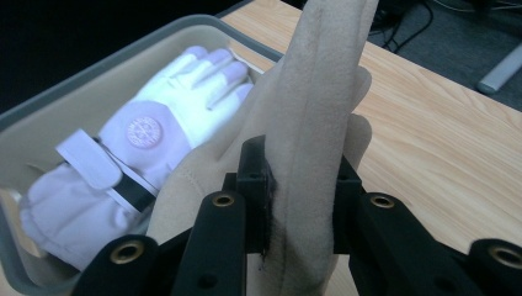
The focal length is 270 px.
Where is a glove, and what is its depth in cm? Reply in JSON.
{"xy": [85, 204], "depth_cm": 20.7}
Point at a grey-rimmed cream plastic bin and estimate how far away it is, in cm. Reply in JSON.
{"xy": [76, 105], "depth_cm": 27.6}
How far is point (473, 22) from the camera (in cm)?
138.0
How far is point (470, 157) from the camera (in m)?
0.28
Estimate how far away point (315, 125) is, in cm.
7.9
